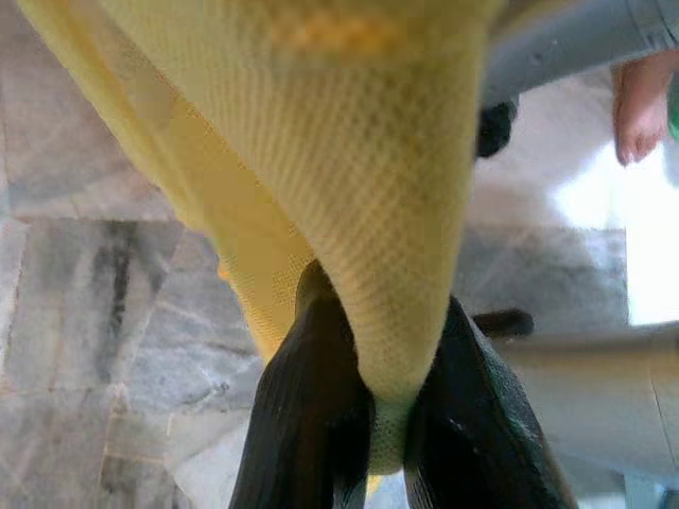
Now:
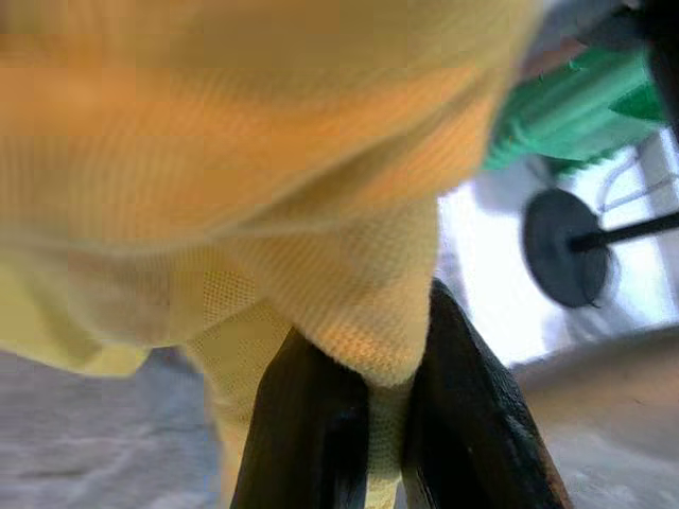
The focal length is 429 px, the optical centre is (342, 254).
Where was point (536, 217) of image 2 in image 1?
out of view
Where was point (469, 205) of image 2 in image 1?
[653, 180]
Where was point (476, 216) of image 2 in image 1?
[660, 194]
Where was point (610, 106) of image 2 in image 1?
out of view
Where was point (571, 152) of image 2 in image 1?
out of view
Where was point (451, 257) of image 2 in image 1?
[619, 234]
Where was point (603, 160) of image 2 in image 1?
out of view
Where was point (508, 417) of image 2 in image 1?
on the gripper
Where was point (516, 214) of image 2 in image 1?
out of view
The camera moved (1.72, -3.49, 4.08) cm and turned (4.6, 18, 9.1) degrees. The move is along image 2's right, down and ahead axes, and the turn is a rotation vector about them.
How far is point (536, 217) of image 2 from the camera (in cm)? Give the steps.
In image 1: out of view, so can't triangulate
Depth ≈ 101.9 cm
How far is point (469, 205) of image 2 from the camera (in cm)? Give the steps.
In image 1: (653, 180)
Lens distortion: small
Without the rotation = (653, 180) rotated by (-4.6, -18, -9.1) degrees = (469, 192)
Shift in y = 192 - 205 = -13 px
Pixels from centre = 192 - 254 = -62 px
Depth = (focal length × move down - pixels from centre × move ahead) / shift = (429 × (-3.49) - (-62) × 4.08) / (-13) = (-1497.21 - (-252.96)) / (-13) = -1244.25 / (-13) = 95.7 cm
